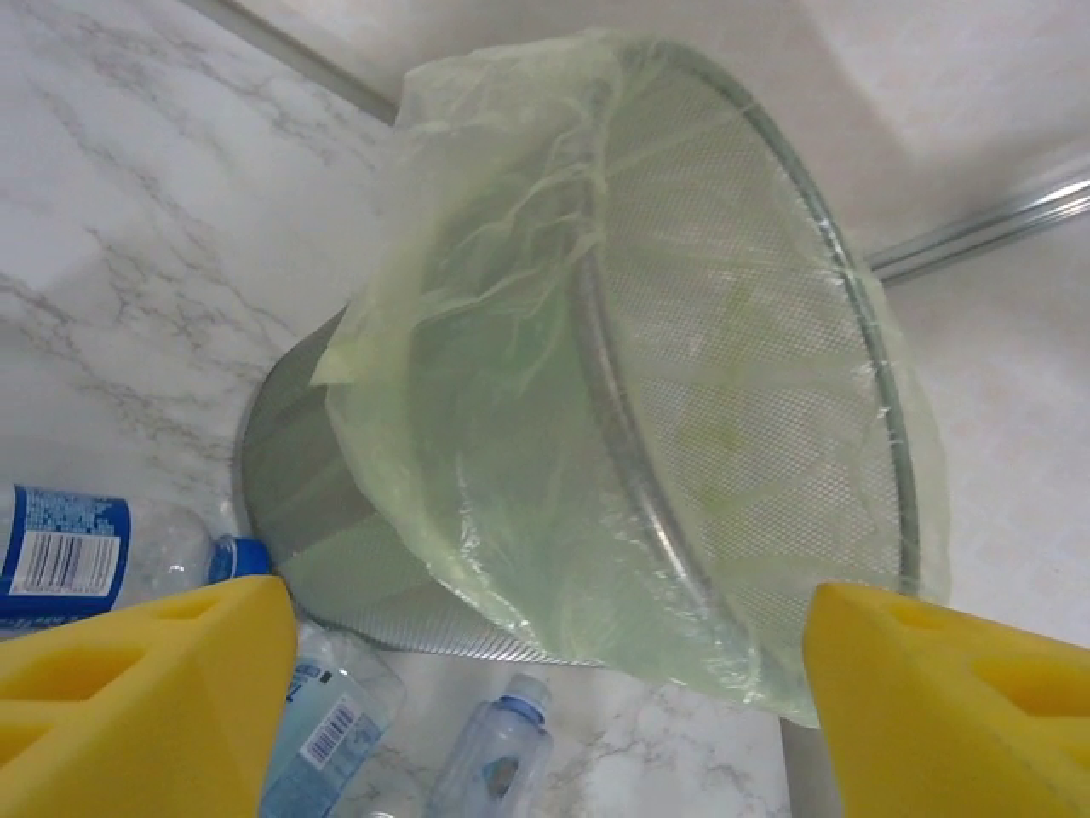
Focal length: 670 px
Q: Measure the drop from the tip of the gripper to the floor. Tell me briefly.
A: The tips are 30.8 centimetres up.
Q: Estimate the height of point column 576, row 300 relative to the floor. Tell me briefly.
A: Its height is 27.9 centimetres.
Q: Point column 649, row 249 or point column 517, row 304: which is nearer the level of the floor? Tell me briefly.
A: Point column 649, row 249 is lower.
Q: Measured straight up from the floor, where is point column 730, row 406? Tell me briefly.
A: Its height is 19.2 centimetres.
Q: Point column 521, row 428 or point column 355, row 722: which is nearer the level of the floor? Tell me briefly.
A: Point column 355, row 722 is lower.
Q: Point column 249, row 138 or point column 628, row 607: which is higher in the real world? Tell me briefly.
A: It's point column 628, row 607.
